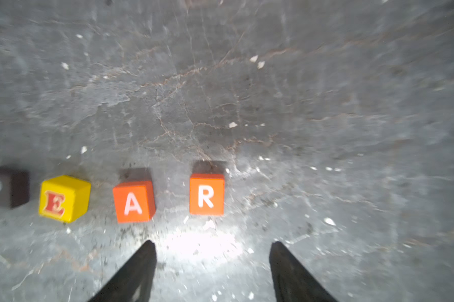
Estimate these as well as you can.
TCP lateral offset to the block at (134, 202)	70 mm left
forward gap from the jaw tips along the gripper's pointing direction to the block at (134, 202)	47 mm
